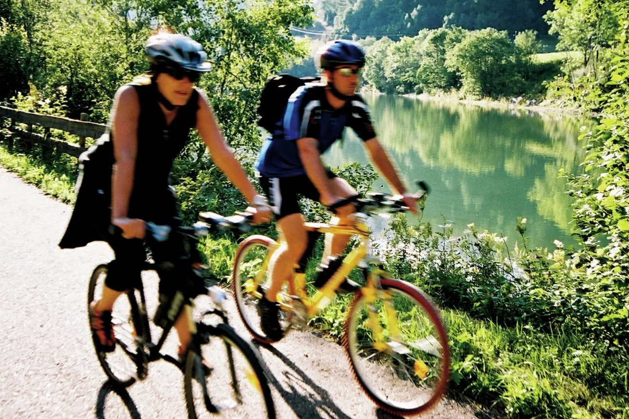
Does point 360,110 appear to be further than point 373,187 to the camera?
No

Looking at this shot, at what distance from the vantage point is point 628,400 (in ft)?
10.5

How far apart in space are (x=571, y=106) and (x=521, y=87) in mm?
65144

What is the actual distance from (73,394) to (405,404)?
200cm

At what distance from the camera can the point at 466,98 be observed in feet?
239

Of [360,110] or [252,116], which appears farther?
[252,116]

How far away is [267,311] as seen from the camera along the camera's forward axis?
146 inches

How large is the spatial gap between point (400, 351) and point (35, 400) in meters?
2.21

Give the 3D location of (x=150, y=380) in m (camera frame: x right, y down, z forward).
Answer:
(-1.04, 1.08, 3.26)

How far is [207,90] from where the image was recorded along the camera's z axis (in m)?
10.3

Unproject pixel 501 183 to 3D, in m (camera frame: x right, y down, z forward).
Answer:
(7.43, -1.03, 20.75)

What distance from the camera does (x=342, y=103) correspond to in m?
3.39

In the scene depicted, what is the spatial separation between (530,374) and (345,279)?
136 cm

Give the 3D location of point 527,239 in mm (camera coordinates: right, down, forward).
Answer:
(2744, 389, 6695)

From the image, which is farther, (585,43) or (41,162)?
(585,43)

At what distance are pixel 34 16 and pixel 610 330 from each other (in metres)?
23.2

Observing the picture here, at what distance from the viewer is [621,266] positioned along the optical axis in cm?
468

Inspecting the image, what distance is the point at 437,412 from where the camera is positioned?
10.1ft

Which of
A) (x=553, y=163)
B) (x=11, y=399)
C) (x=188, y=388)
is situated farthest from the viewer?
(x=553, y=163)

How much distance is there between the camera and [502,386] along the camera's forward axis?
10.7 feet

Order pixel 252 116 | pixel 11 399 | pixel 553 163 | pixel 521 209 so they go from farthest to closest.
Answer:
pixel 553 163
pixel 521 209
pixel 252 116
pixel 11 399

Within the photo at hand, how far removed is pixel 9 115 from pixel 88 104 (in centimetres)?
182

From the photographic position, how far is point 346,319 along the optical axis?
10.6 feet
